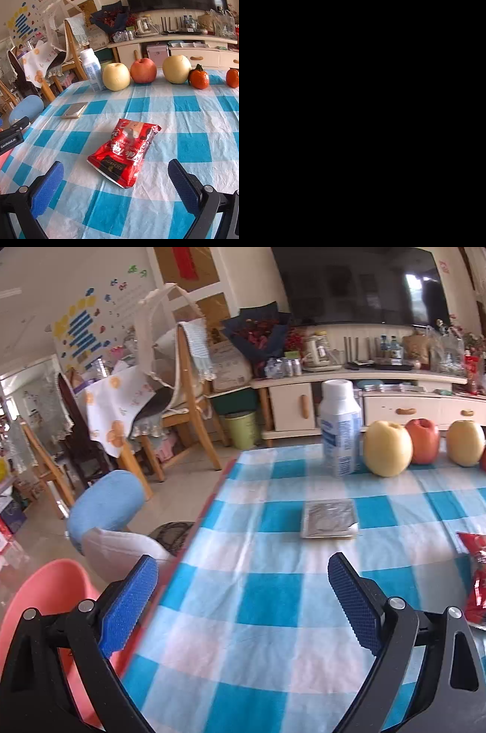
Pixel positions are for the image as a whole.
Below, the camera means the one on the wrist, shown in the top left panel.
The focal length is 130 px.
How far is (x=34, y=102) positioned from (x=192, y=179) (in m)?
0.83

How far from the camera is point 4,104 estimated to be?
2458 mm

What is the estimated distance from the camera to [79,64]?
4.139 ft

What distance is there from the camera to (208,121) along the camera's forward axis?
0.20 metres

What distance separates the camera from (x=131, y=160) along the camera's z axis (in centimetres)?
17.4

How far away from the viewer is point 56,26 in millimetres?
1132

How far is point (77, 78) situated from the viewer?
191.5 centimetres

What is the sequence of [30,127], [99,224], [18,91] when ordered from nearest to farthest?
[99,224]
[30,127]
[18,91]

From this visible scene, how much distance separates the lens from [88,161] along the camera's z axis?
0.20m

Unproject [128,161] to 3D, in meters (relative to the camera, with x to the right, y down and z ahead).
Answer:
(0.013, 0.059, 0.174)

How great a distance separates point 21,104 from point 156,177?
78.4cm

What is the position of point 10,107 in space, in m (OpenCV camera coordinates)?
(-1.766, -0.225, 1.549)

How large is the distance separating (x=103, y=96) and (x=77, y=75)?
5.818ft

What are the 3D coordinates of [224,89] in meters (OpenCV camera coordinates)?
(0.275, -0.081, 0.250)

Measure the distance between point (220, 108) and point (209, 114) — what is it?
1.47 inches

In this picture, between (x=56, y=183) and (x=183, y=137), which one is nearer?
(x=56, y=183)

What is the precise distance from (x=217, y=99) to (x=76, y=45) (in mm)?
1361

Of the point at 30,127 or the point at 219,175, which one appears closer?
the point at 219,175

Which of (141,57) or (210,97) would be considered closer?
(210,97)

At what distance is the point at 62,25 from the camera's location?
3.747 ft

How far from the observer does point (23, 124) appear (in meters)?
0.19

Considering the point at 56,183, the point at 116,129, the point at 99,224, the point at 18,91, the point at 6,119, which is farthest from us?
the point at 6,119

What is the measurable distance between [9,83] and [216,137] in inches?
77.37
